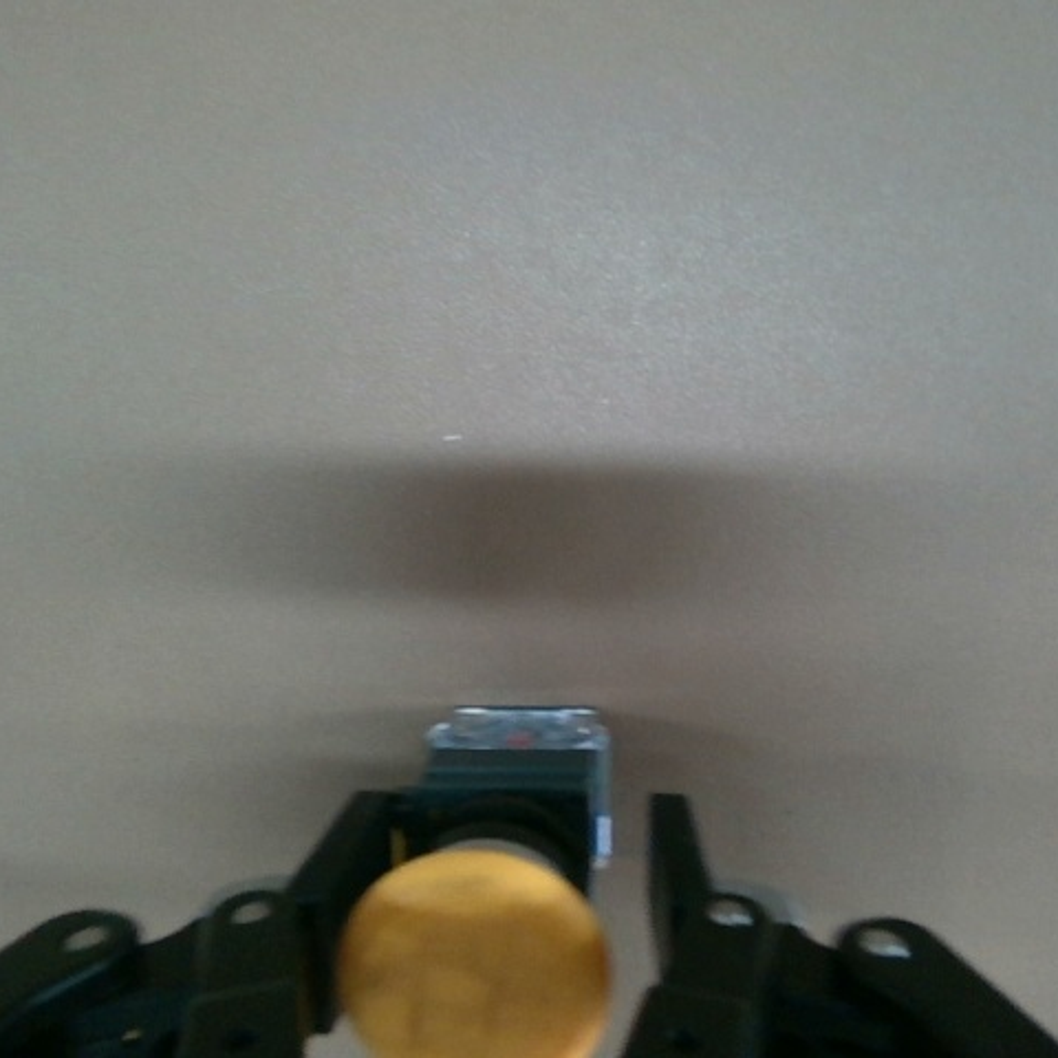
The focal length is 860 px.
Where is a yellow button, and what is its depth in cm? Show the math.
Location: (474, 964)
Edges: (340, 952), (609, 952)
Apparent size = 609 - 340 = 269 px
Actual size ≈ 3.7 cm
Depth = focal length * actual size / apparent size = 860 * 3.7 / 269 = 11.8 cm
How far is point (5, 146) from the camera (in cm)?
17.5
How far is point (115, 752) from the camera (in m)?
0.193
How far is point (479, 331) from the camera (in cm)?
17.9
